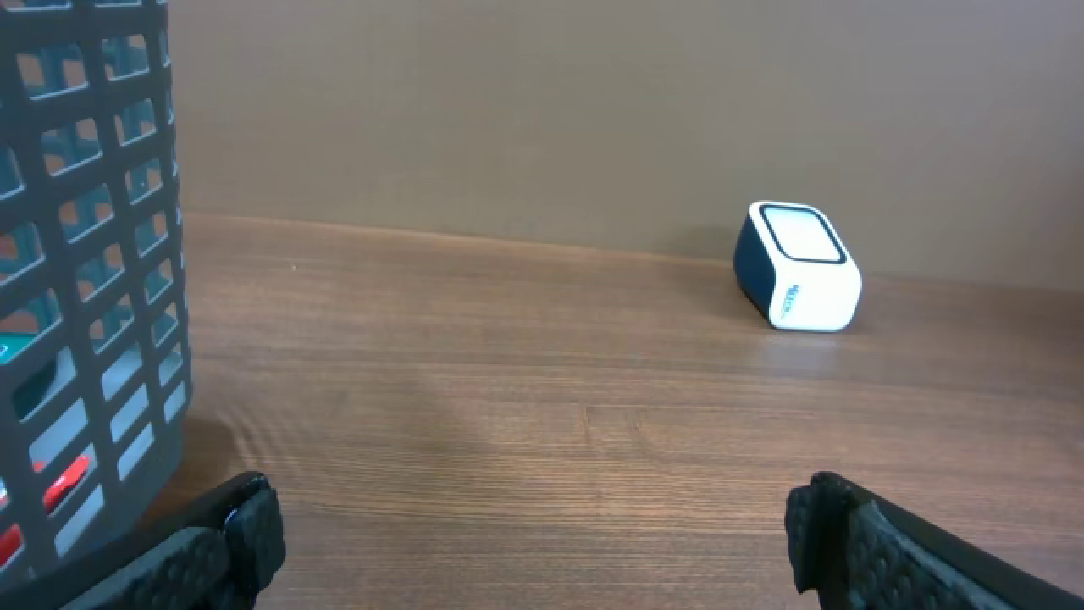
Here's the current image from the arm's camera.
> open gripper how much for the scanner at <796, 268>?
4.6 inches
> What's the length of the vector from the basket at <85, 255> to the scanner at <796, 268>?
19.8 inches
